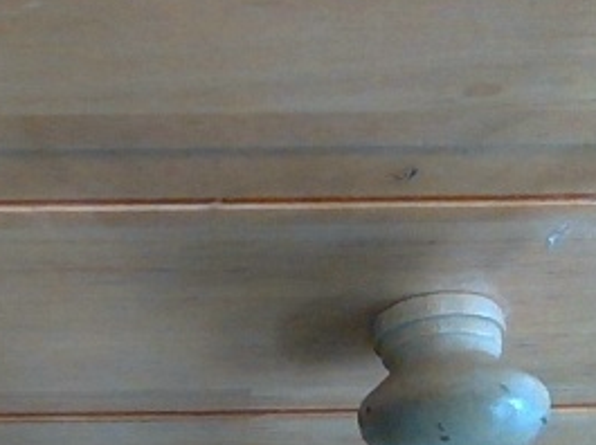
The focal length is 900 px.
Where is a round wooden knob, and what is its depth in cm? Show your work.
Pixel: (453, 412)
Edge pixels: (391, 372), (550, 400)
Size in the image = sqrt((550 - 391)^2 + (400 - 372)^2) = 161 px
Actual size ≈ 2.0 cm
Depth = focal length * actual size / size in the image = 900 * 2.0 / 161 = 11.2 cm
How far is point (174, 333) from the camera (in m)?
0.126
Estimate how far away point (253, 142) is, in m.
0.090
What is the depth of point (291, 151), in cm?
9.2
